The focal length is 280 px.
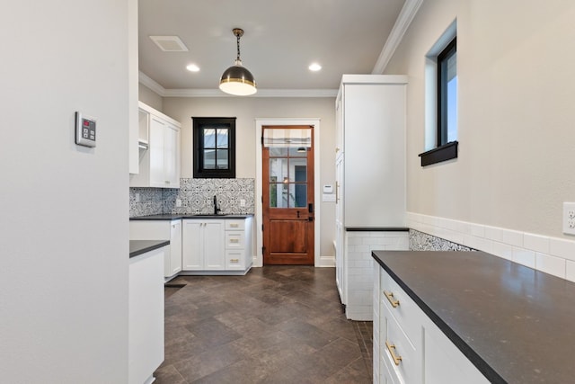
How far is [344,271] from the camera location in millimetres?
2748

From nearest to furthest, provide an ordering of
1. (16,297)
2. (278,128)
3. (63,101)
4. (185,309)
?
(16,297)
(63,101)
(185,309)
(278,128)

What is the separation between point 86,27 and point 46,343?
45.1 inches

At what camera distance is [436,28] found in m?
2.03

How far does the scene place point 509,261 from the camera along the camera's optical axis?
4.09ft

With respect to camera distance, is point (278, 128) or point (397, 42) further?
point (278, 128)

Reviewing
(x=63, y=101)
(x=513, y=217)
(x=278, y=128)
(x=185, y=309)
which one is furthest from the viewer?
(x=278, y=128)

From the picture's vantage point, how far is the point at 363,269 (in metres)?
2.62

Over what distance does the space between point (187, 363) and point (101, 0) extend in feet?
7.06

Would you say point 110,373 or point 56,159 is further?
point 110,373

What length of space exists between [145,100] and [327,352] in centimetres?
404

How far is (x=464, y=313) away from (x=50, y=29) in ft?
4.96

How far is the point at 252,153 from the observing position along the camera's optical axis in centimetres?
459

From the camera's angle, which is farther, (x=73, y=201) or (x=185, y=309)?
(x=185, y=309)

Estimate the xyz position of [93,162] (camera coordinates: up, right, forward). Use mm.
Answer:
(119, -779, 1135)

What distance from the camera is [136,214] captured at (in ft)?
12.6

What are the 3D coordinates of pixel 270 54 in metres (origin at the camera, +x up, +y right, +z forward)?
(1.64, -0.20, 3.37)

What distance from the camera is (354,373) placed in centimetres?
186

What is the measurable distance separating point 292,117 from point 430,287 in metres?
4.01

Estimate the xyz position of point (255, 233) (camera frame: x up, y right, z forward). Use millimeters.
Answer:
(-670, -517, 4574)

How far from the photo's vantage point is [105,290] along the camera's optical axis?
1.20m

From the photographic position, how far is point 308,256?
458 centimetres

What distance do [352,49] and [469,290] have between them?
3.07 m
